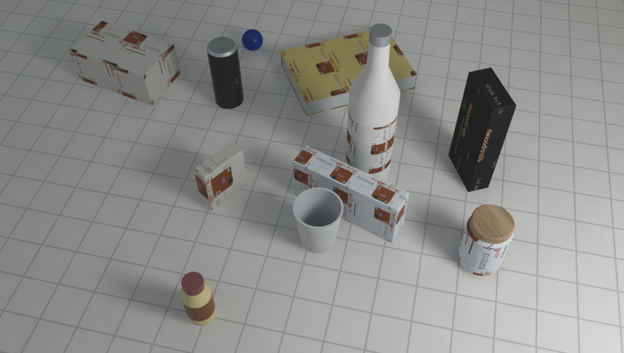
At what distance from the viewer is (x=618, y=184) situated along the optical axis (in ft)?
3.523

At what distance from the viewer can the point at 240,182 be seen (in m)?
1.059

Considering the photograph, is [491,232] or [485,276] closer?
[491,232]

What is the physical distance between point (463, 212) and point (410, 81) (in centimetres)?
29.8

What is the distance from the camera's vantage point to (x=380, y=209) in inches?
37.69

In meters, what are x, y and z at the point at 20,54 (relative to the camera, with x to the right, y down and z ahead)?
(-0.589, -0.246, 1.290)

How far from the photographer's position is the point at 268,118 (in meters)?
1.175

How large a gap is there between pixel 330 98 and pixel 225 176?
26.9cm

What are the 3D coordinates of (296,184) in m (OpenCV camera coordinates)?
(-0.026, 0.014, 1.038)

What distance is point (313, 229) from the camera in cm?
92.4

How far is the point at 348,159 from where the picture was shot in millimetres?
1048

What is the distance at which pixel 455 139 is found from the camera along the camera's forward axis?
1.068 meters

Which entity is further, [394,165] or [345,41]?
[345,41]

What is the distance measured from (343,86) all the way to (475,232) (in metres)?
0.409

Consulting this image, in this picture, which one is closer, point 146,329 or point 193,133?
point 146,329

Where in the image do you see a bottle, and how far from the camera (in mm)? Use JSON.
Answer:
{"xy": [197, 298], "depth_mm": 865}

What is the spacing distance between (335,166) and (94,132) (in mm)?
468

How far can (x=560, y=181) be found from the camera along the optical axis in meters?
1.079
